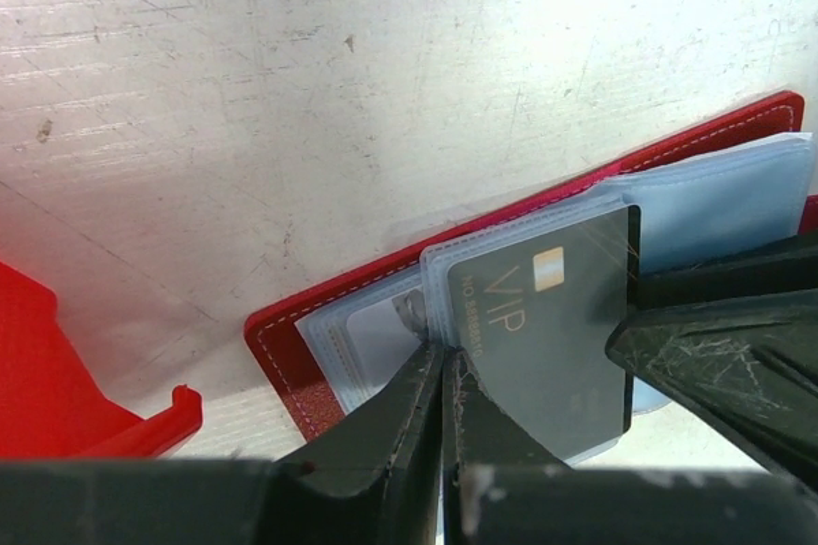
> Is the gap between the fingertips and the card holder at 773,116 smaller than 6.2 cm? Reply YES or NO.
NO
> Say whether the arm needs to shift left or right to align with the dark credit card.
Should be right.
